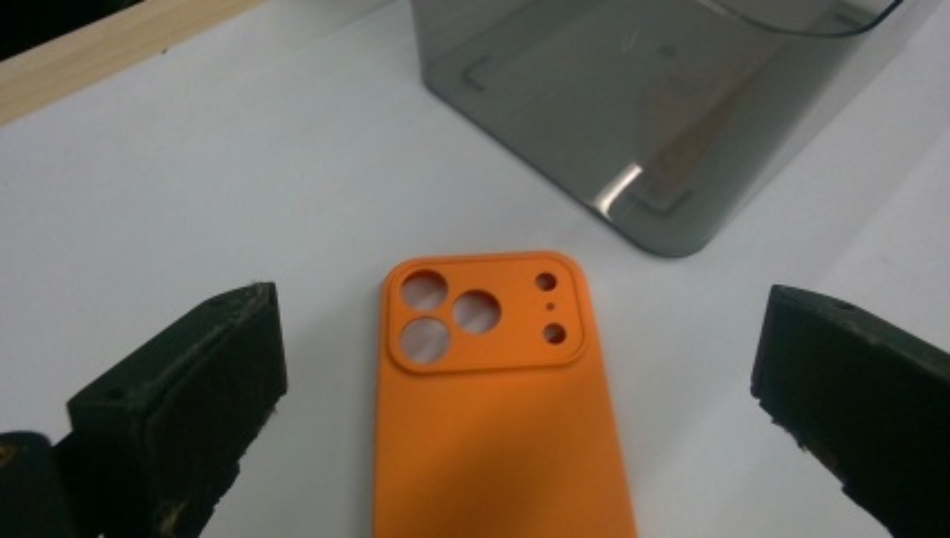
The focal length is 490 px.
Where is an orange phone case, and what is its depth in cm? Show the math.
Location: (494, 413)
Opposite edges: (377, 394), (608, 394)
Apparent size = 608 - 377 = 231 px
Real size ~ 7.4 cm
Depth = focal length * real size / apparent size = 490 * 7.4 / 231 = 15.7 cm
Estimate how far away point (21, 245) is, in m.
0.202
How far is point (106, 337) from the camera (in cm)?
18.1
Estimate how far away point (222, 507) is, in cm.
15.3
